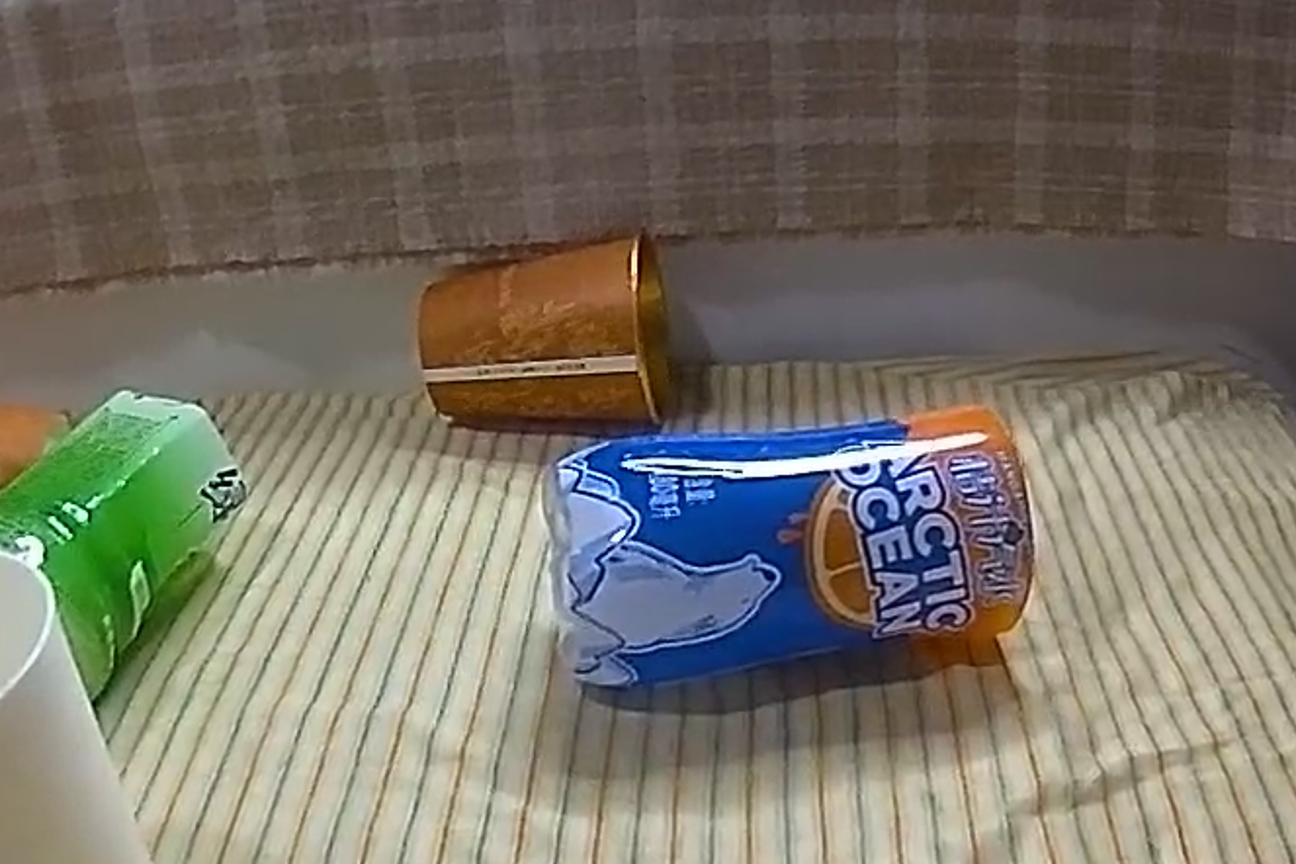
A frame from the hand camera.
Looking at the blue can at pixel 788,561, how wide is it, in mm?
Measured across, the blue can at pixel 788,561 comes to 60 millimeters.

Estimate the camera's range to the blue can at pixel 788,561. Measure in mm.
The depth of the blue can at pixel 788,561 is 298 millimeters.

